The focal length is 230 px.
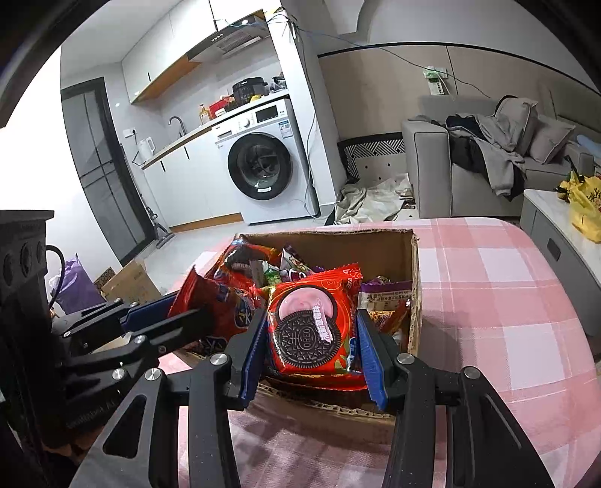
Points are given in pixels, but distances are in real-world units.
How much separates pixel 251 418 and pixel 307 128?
1.88m

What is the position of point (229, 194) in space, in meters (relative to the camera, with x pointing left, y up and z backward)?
(0.834, 0.670, -2.203)

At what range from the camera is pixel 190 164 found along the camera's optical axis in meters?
2.11

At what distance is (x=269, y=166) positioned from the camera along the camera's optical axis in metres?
1.90

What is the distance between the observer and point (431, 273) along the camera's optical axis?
0.31m

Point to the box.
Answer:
(413, 295)

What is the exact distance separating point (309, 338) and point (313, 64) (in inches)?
87.83

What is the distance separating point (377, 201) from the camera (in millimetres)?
1941

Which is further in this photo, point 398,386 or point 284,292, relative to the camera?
point 284,292

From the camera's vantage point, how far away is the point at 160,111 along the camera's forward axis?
231.9cm

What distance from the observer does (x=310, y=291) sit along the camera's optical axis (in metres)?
0.11

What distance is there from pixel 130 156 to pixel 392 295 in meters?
3.42

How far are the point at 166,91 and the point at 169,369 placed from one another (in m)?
3.64

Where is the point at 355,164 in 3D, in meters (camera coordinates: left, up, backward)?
(-0.471, 0.999, -2.246)

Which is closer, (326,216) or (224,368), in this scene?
(224,368)

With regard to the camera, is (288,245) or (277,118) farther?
(277,118)

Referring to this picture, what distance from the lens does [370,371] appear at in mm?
80

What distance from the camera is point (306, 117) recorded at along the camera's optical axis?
158.3cm
